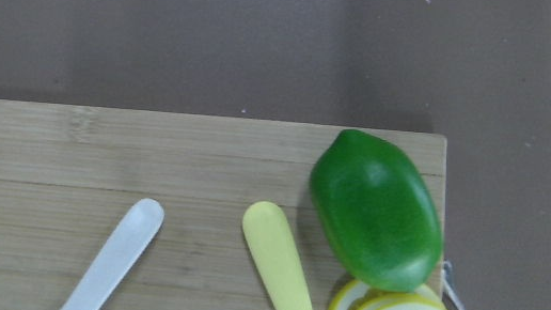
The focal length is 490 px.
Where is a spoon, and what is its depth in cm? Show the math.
Pixel: (267, 233)
Edges: (265, 284), (303, 272)
Size in the image = √((303 − 265)² + (284 − 272)²) = 40 px
Physical size ≈ 1.9 cm
Distance from the camera = focal length × physical size ÷ size in the image = 490 × 1.9 ÷ 40 = 23.3 cm
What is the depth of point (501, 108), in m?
0.26
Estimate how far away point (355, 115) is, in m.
0.27
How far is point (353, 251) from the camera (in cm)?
20.4
